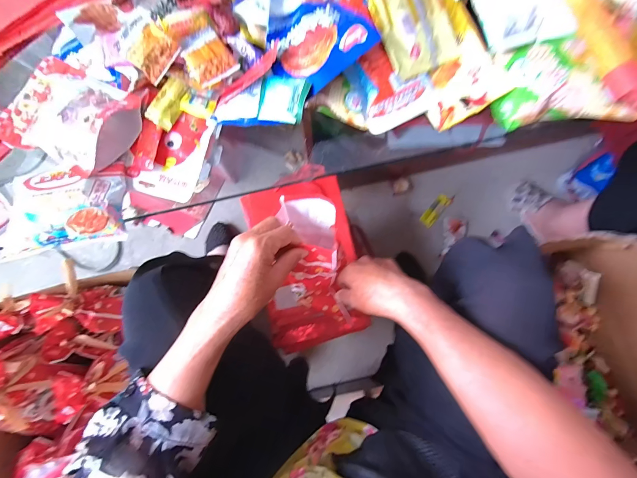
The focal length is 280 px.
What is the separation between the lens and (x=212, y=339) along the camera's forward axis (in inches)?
10.73

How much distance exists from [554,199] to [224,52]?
0.836 m

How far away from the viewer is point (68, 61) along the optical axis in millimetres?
374

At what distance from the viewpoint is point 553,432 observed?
0.743 feet

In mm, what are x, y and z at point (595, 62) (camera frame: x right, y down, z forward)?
(306, -194, 313)

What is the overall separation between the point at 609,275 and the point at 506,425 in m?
0.507

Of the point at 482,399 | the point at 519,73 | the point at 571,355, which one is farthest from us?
the point at 571,355

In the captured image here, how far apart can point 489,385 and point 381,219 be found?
0.602 metres

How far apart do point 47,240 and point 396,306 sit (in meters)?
0.382

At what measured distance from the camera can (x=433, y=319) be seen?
0.287 metres

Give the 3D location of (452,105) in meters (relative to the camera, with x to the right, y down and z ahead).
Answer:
(0.167, -0.166, 0.352)

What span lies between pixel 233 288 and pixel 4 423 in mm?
486

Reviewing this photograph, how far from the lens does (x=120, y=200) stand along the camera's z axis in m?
0.331

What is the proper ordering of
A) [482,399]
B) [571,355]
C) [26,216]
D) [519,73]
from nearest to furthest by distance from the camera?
[482,399] → [26,216] → [519,73] → [571,355]

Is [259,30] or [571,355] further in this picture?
[571,355]

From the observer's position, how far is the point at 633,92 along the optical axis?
0.275m

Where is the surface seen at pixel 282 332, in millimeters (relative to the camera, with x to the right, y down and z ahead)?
(-70, 181, 548)

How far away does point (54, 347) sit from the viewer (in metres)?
0.516

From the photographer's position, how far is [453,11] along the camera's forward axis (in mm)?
362

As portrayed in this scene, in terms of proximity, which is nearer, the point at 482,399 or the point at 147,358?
the point at 482,399

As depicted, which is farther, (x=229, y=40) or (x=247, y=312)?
(x=229, y=40)

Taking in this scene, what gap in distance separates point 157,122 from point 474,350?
17.09 inches

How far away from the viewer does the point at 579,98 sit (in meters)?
0.315
